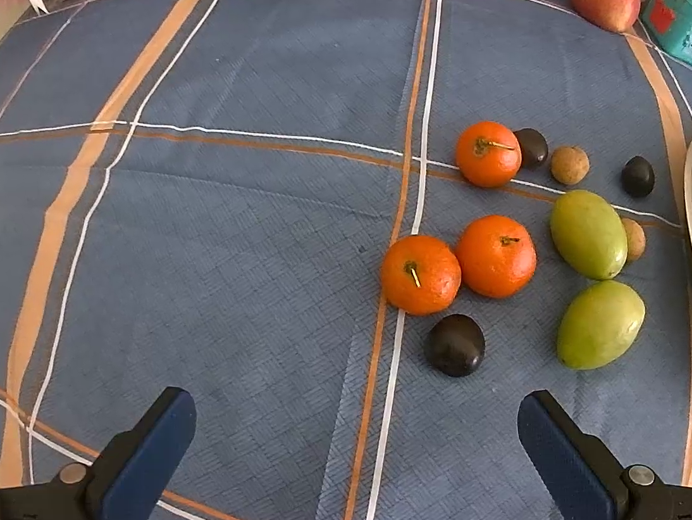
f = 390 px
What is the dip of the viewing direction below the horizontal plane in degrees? 69
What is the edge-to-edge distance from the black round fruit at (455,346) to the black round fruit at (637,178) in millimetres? 148
